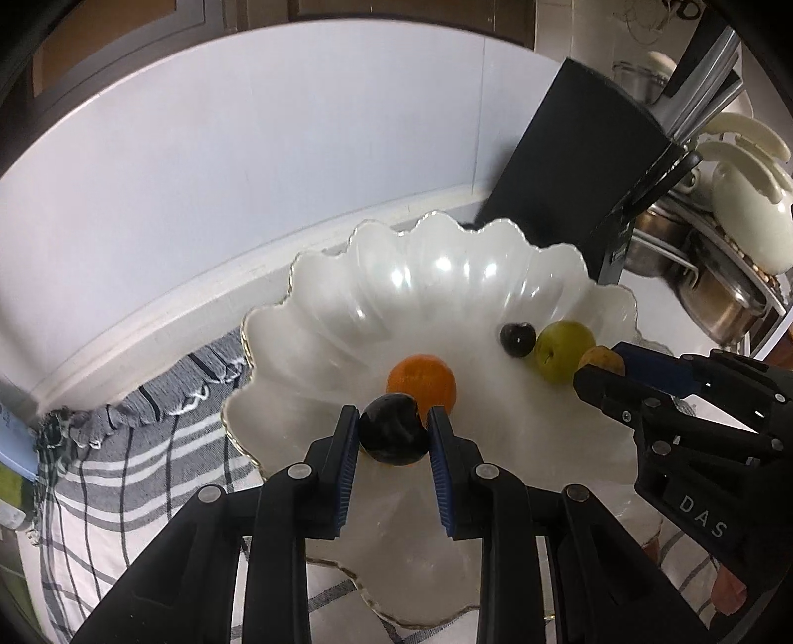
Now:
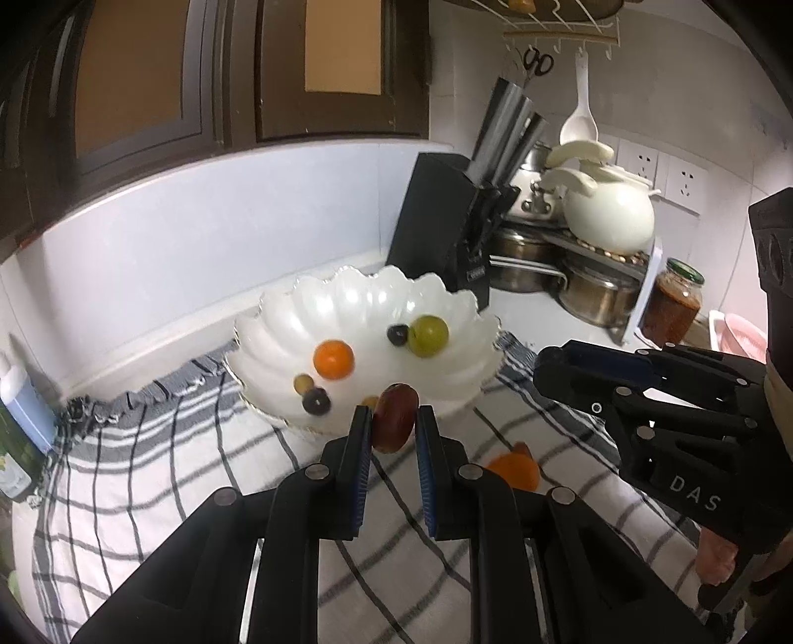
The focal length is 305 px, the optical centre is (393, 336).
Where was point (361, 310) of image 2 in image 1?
[454, 287]
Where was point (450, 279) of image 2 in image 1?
[589, 257]
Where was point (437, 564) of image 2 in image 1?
out of view
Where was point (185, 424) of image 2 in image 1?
[182, 469]
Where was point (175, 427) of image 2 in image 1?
[170, 471]
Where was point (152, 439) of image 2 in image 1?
[143, 485]
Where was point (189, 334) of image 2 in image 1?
[183, 316]
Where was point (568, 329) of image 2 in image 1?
[692, 341]
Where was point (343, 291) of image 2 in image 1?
[428, 251]
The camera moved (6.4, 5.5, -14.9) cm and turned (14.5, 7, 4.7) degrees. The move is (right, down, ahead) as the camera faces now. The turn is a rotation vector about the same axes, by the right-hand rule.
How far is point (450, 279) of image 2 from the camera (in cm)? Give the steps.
Match in image 1: (589, 257)
Lens distortion: too large to triangulate
Depth by eye ≈ 40.1 cm
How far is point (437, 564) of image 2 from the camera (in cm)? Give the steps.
Match in image 1: out of view, so can't triangulate
Depth by eye ≈ 17.6 cm
